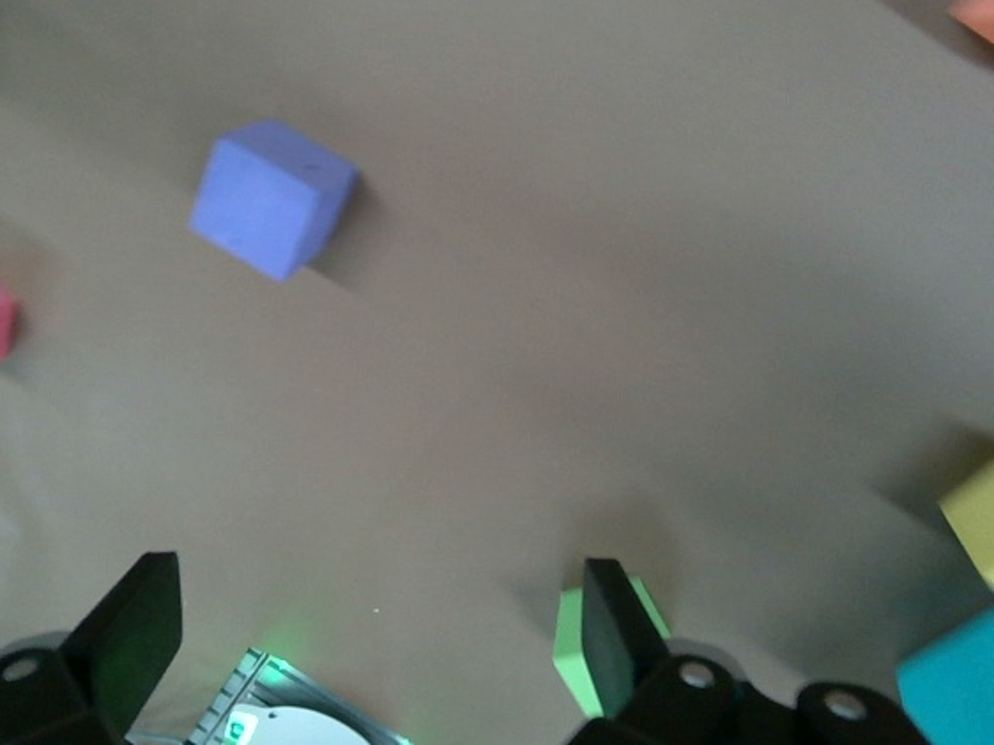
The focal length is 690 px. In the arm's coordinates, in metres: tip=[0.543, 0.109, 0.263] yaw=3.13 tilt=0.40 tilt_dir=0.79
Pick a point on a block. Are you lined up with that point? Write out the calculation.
Block: at (276, 188)
Where the gripper would land: (539, 250)
Gap right in the image ~ -0.135 m
Gap up in the image ~ 0.042 m
Image right, in the arm's axes = (cos(yaw), sin(yaw)) = (cos(3.13), sin(3.13)) = (-1.000, 0.012)
Image up, in the arm's axes = (-sin(yaw), cos(yaw)) = (-0.012, -1.000)
Move = gap right * image right + gap up * image up = -0.135 * (-1.000, 0.012) + 0.042 * (-0.012, -1.000) = (0.134, -0.044) m
Target = tip + move = (0.543, 0.109) + (0.134, -0.044) = (0.677, 0.065) m
Length of the move = sqrt(0.134**2 + (-0.044)**2) = 0.141 m
Lined up (within 0.02 m)? 0.141 >= 0.02, so no
